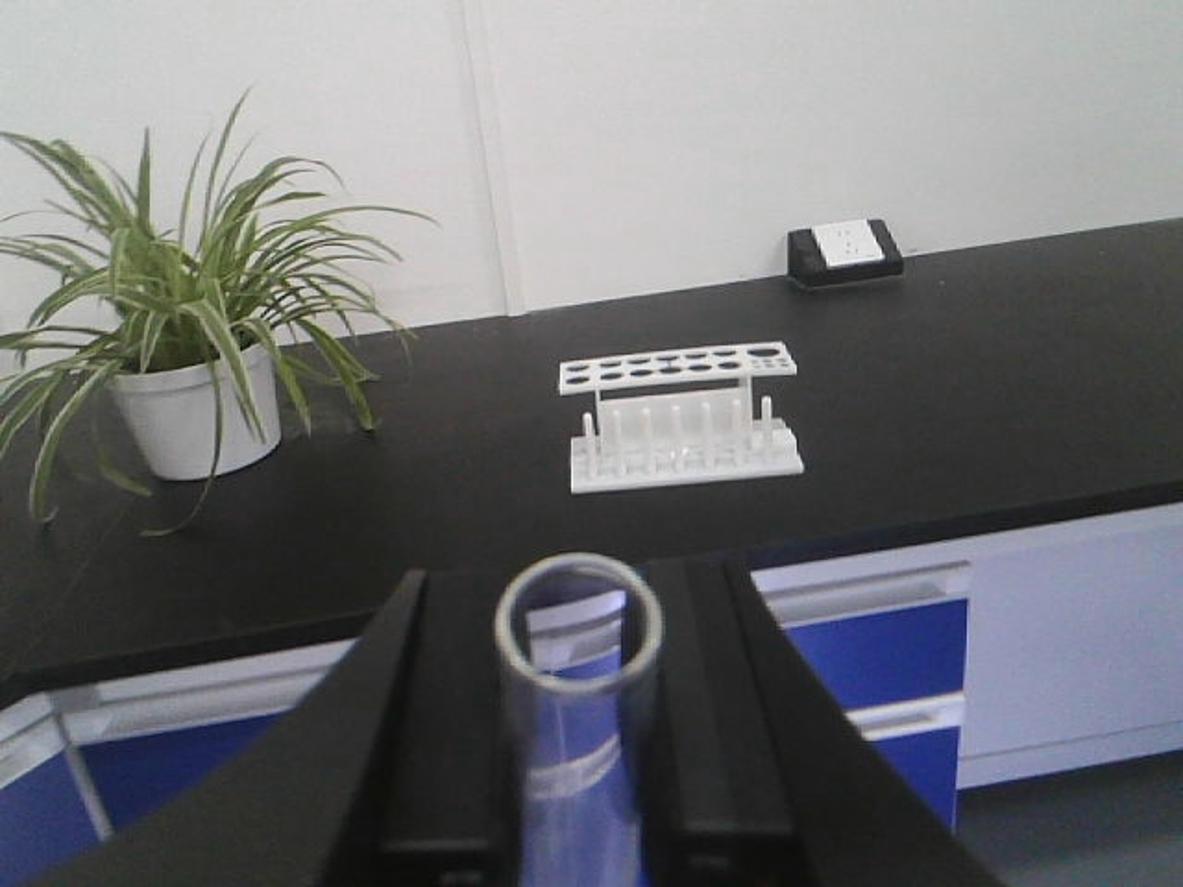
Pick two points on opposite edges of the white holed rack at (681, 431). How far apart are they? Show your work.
Real size ≈ 13.1 cm
Edge pixels: (674, 350), (687, 483)
Apparent size = √((687 - 674)² + (483 - 350)²) = 134 px
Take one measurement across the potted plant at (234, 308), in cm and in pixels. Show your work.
Real size ≈ 39.4 cm
Edge pixels: (36, 308), (378, 308)
Apparent size = 378 - 36 = 342 px
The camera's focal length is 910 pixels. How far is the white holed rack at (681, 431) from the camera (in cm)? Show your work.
Distance = focal length · real size / apparent size = 910 · 13.1 / 134 = 89.0 cm
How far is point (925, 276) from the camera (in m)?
1.344
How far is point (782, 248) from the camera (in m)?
1.427
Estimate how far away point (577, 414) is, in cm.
102.3
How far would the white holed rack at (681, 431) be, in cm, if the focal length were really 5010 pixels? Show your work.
Distance = focal length · real size / apparent size = 5010 · 13.1 / 134 = 489.8 cm
